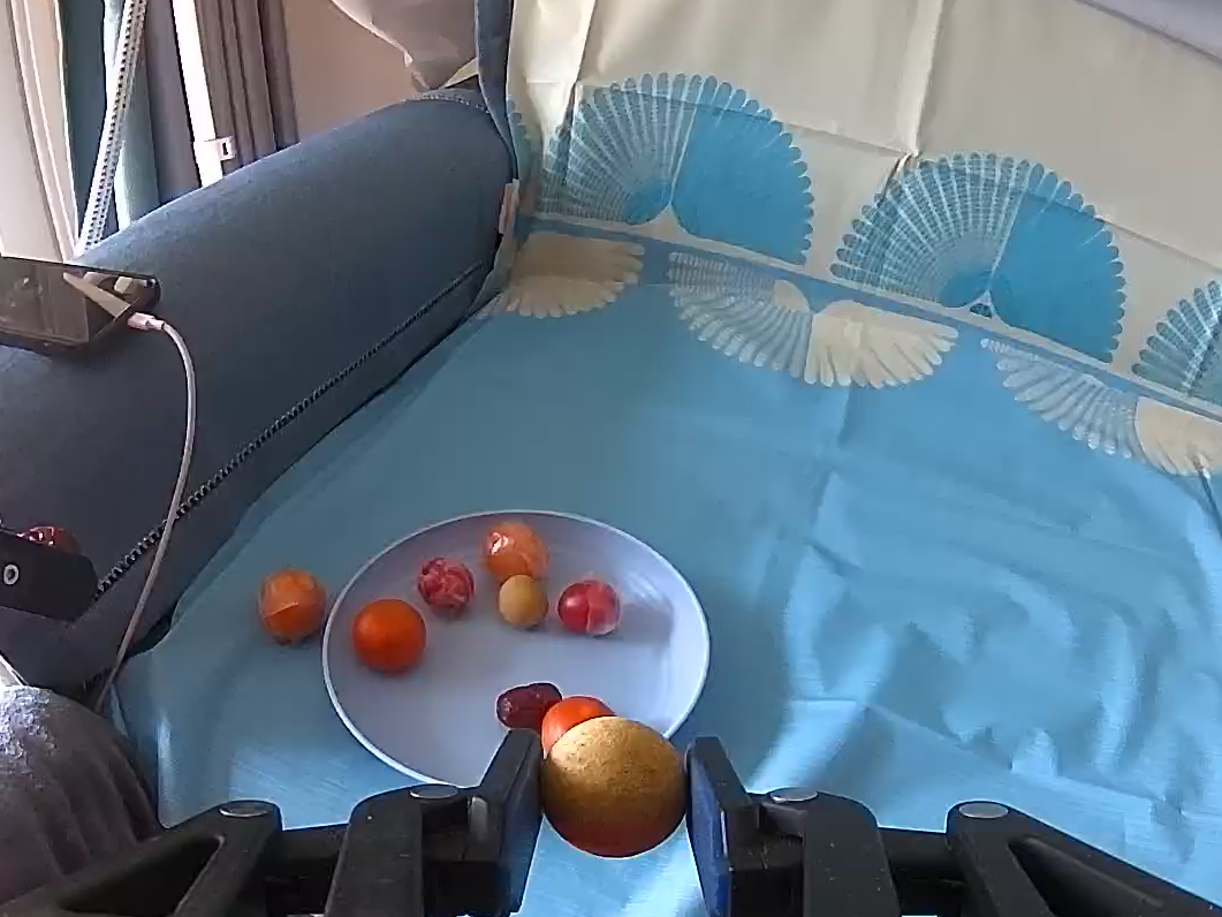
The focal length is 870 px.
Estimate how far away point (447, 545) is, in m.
0.49
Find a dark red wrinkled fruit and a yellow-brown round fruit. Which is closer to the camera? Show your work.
Dark red wrinkled fruit: pixel (523, 704), depth ≈ 40.7 cm
Yellow-brown round fruit: pixel (613, 787), depth ≈ 12.4 cm
Depths: 12.4 < 40.7
Closer to the camera: yellow-brown round fruit
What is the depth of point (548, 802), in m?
0.13
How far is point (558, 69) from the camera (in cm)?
72.1
